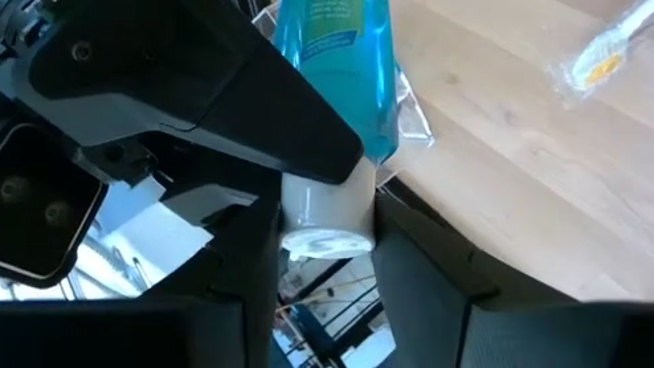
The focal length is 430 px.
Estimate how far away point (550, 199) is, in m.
0.313
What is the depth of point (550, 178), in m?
0.300
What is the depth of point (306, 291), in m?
3.279
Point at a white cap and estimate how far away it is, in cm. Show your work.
Position in the image: (328, 221)
Opposite edges: (282, 207), (372, 207)
Size in pixels = 372 − 282 = 90 px
Actual size ≈ 2.1 cm
Distance from the camera = focal length × actual size ÷ size in pixels = 430 × 2.1 ÷ 90 = 10.0 cm
